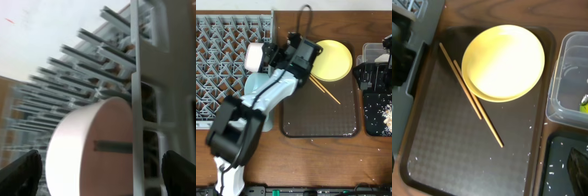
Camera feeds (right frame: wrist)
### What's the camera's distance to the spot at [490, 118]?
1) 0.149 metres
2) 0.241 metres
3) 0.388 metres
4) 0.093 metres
3) 0.388 metres

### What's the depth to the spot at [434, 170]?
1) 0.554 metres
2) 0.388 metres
2) 0.388 metres

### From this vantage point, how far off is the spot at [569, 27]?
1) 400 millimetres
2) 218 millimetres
1) 400 millimetres

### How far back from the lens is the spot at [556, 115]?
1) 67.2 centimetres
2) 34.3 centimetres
2) 34.3 centimetres

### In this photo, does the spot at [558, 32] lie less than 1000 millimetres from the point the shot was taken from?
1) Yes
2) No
1) Yes

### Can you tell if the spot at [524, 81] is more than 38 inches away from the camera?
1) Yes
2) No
2) No

